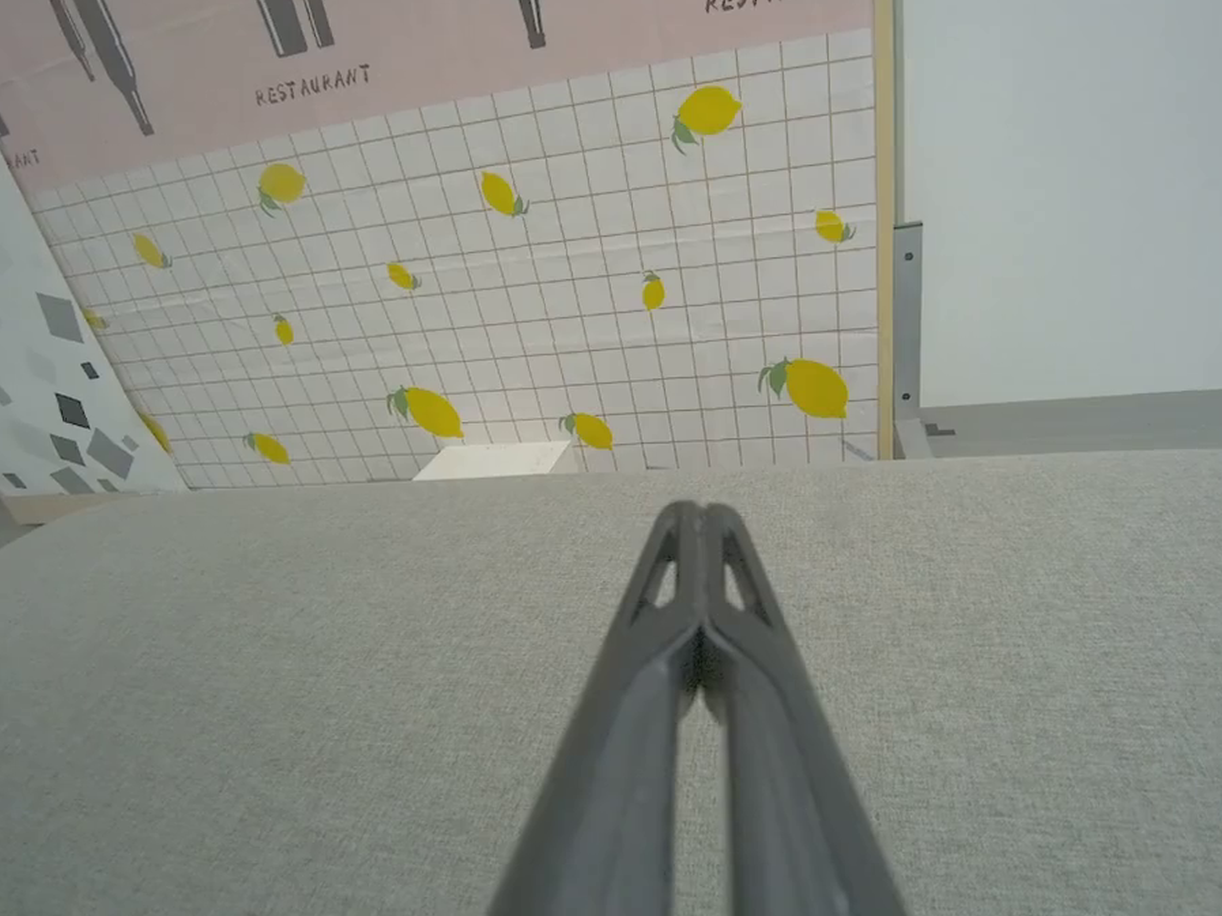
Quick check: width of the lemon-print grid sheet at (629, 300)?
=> About 46.7 cm, judging by the image.
